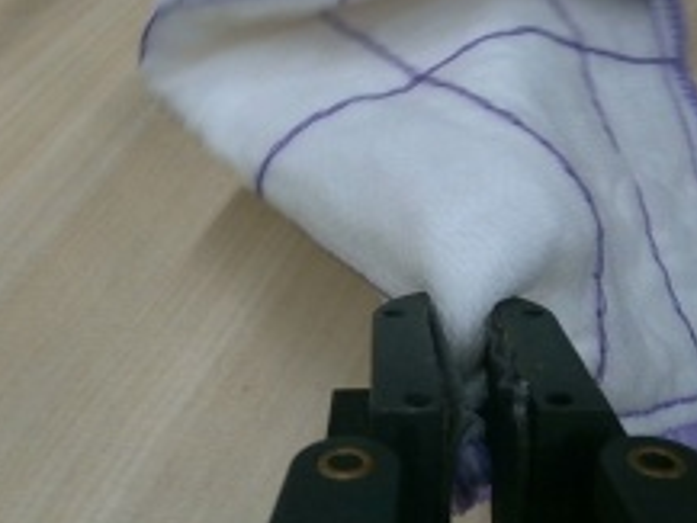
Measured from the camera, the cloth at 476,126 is 146 mm away.
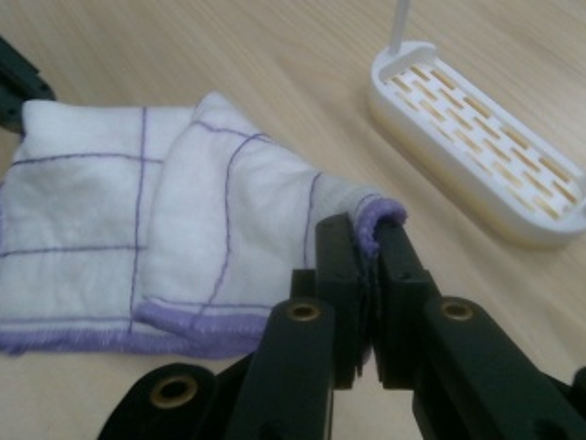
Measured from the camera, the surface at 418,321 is 71 mm away.
